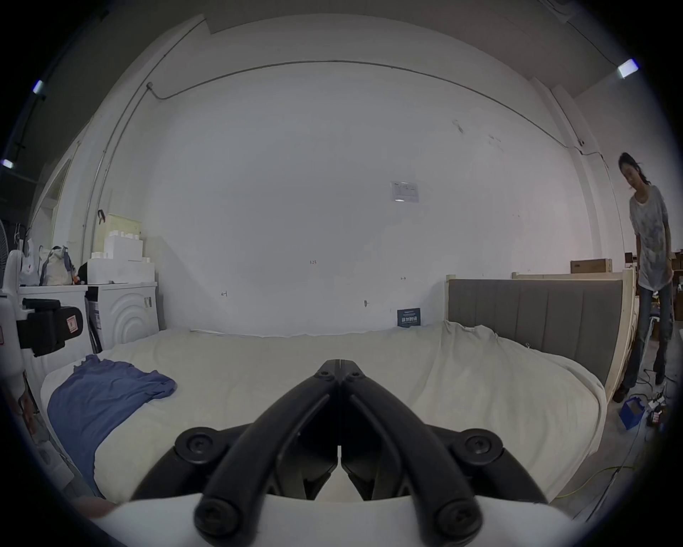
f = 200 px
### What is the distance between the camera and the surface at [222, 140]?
1.27 m.

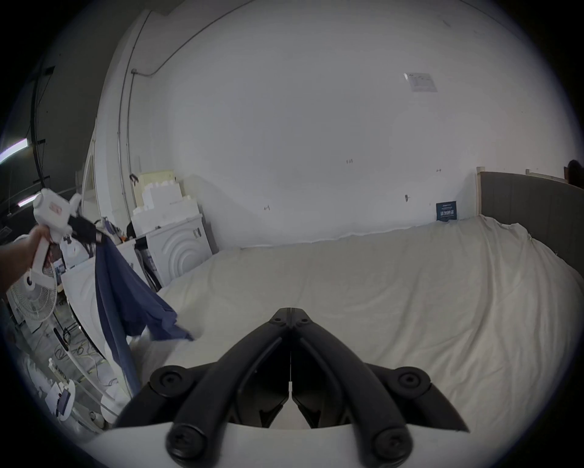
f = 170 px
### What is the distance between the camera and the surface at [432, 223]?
0.86 m.

